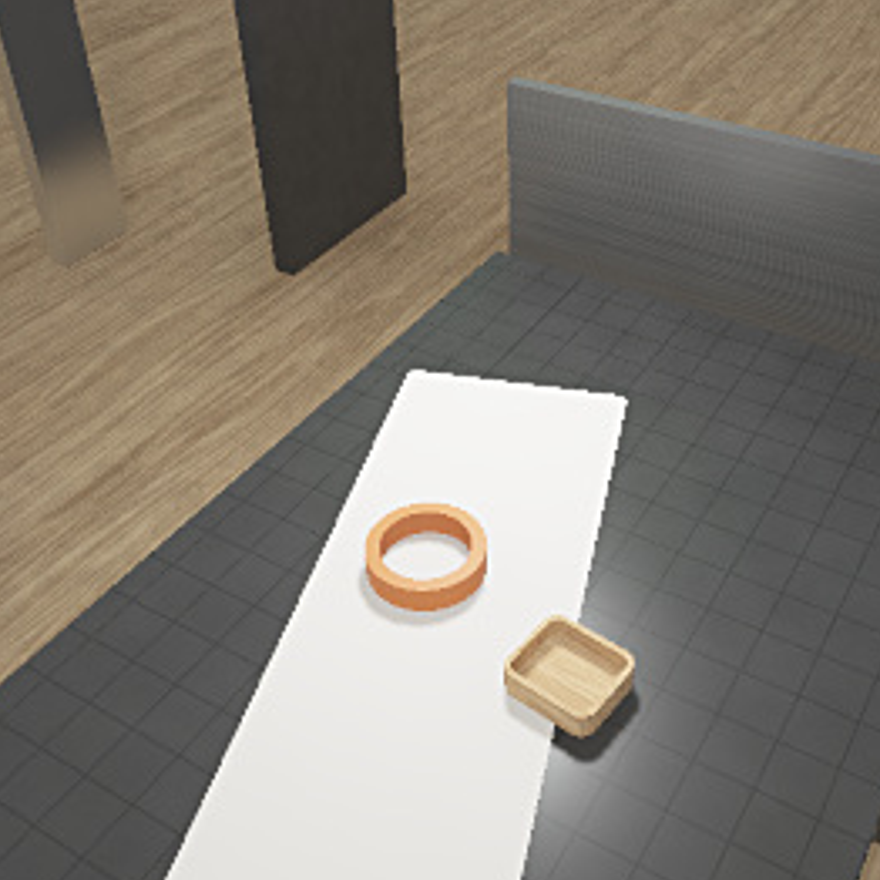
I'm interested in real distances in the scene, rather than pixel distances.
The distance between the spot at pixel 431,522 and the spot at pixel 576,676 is 19 cm.
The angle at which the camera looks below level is 40 degrees.
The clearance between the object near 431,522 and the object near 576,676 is 7 cm.
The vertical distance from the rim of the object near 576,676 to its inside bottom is 2 cm.
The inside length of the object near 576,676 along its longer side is 7 cm.
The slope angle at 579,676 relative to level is 0 degrees.
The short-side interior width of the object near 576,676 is 6 cm.
